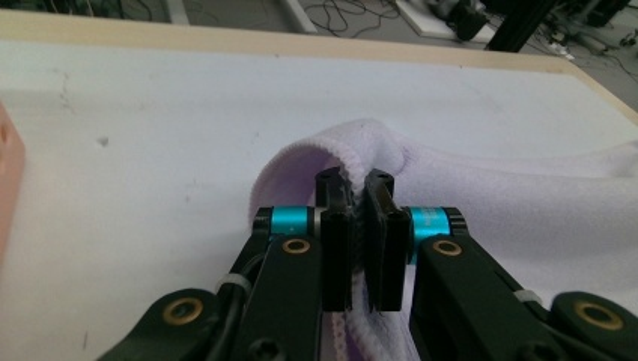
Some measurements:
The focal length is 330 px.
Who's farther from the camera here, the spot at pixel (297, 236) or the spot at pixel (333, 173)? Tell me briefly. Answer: The spot at pixel (333, 173) is more distant.
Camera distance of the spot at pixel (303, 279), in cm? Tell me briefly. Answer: Estimated at 6.1 cm.
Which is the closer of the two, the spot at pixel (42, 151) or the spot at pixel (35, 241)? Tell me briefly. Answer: The closer one is the spot at pixel (35, 241).
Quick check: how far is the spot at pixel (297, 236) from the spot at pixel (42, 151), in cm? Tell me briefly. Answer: Roughly 16.4 cm.
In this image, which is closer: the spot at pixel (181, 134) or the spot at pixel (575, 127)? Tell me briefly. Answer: The spot at pixel (181, 134) is closer.
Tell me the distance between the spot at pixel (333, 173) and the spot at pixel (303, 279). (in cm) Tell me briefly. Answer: It's about 4.3 cm.
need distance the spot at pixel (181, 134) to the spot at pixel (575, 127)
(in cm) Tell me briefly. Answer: Straight line: 36.7 cm.
